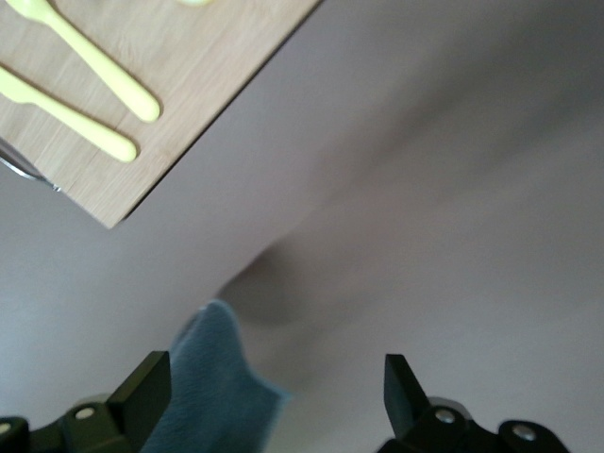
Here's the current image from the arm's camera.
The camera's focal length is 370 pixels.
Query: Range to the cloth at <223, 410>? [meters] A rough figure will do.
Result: Roughly 0.25 meters.
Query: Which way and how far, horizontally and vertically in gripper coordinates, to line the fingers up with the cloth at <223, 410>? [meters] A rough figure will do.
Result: To center the cloth at <223, 410> on the tool axis, the gripper moves 0.04 meters to the left and 0.08 meters down.
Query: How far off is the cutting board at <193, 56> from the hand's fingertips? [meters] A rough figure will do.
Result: Around 0.25 meters, I'd say.
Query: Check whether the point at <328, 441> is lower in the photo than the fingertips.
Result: Yes.
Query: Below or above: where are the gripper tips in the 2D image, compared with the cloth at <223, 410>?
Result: In the 2D image, the gripper tips are above the cloth at <223, 410>.
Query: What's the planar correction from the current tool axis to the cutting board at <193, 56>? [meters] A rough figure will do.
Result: Go 0.08 meters to the left and 0.18 meters up.
